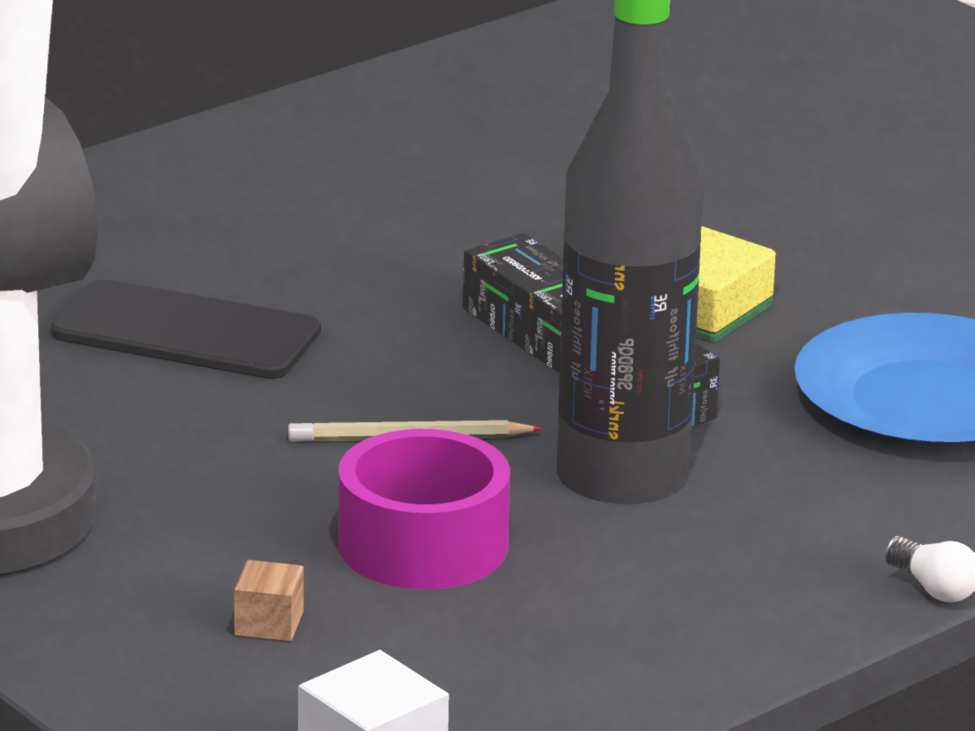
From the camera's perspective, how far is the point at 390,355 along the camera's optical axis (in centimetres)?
253.3

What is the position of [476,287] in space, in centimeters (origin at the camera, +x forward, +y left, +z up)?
(256.9, 0.7, 4.7)

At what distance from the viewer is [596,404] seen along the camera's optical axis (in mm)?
2355

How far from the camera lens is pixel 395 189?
273.6 cm

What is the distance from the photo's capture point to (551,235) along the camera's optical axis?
2.682 meters

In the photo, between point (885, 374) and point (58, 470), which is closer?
point (58, 470)

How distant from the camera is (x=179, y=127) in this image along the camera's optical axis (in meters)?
2.813

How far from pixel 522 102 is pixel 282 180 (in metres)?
0.203

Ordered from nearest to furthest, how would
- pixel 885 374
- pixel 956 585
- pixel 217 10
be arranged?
pixel 956 585 < pixel 885 374 < pixel 217 10

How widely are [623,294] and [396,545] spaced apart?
18.8cm

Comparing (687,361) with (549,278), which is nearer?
(687,361)

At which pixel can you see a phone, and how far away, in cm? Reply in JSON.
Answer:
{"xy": [187, 328], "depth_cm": 254.1}

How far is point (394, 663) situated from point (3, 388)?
0.295 m

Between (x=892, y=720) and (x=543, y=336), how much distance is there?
0.899m

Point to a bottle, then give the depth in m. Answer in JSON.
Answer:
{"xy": [630, 280], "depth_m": 2.314}

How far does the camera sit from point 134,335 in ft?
8.307

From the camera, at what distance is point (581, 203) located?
2.308m

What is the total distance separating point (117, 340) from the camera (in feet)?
8.290

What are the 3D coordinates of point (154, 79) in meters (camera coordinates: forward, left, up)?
(4.373, 0.345, 0.297)
